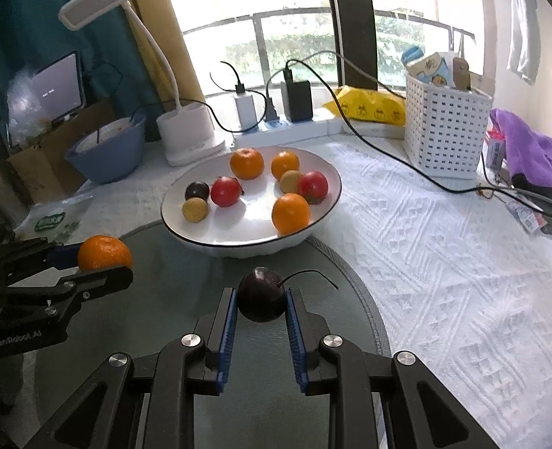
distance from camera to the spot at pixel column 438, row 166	25 cm
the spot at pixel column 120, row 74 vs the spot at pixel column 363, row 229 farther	The spot at pixel column 120, row 74
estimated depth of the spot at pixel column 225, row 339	8 cm
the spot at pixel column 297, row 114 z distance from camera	35 cm
